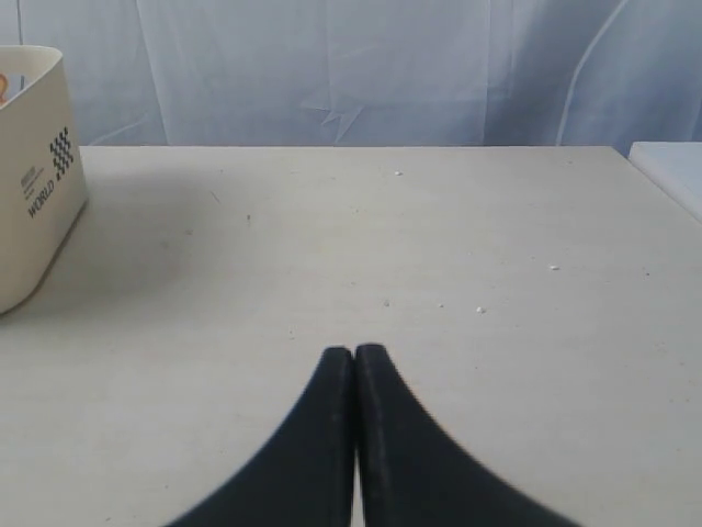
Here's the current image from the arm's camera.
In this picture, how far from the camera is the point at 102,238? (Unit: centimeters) 49.3
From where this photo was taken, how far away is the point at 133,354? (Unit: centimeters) 37.4
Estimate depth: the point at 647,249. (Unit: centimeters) 48.8
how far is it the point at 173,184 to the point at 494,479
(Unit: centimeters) 56.0
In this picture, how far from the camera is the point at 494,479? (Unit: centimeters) 6.9
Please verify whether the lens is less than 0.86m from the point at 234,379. yes
